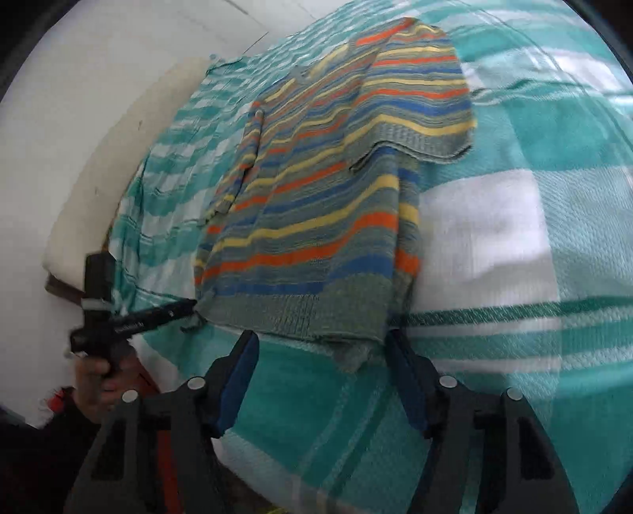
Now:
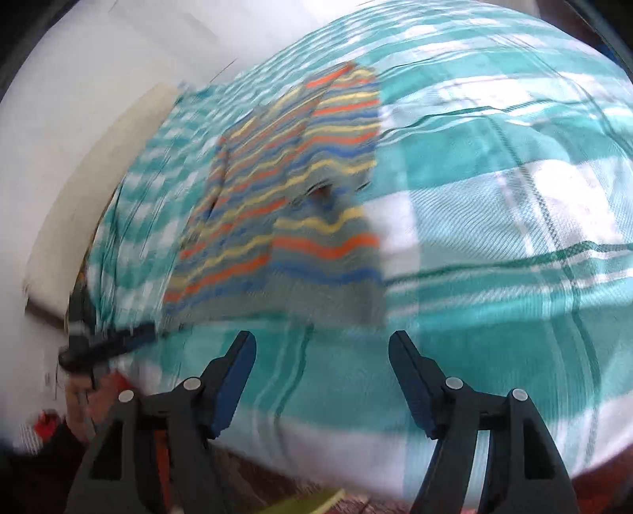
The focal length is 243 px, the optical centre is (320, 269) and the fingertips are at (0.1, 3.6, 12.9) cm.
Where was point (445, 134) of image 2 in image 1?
[555, 105]
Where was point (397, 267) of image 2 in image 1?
[529, 289]
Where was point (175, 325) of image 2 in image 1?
[194, 319]
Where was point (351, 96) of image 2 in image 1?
[419, 49]
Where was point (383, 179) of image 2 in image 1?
[491, 148]
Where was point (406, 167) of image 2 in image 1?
[519, 137]
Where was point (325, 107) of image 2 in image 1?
[386, 59]
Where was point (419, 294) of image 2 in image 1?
[561, 340]
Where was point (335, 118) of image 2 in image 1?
[402, 70]
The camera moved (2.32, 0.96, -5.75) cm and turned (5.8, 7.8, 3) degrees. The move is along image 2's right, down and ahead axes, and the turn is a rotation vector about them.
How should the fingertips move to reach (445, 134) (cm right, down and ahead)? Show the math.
Match in image 1: (555, 105)
Lens distortion: too large to triangulate
Estimated depth ≈ 14.1 cm
Right of the camera ≈ 9.2 cm
Down from the camera ≈ -9.9 cm
From the fingertips = (right, down, depth) - fingertips = (9.2, -9.9, 14.1) - (0.1, 3.6, 12.9) = (9.1, -13.5, 1.2) cm
Between the fingers? no
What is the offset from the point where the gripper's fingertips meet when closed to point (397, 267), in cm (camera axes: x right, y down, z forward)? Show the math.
Match in image 1: (529, 289)
Lens distortion: too large to triangulate
Estimated depth ≈ 12.6 cm
Right of the camera ≈ 4.2 cm
Down from the camera ≈ -0.1 cm
From the fingertips = (right, down, depth) - fingertips = (4.2, -0.1, 12.6) - (0.1, 3.6, 12.9) = (4.1, -3.7, -0.3) cm
Between the fingers? no
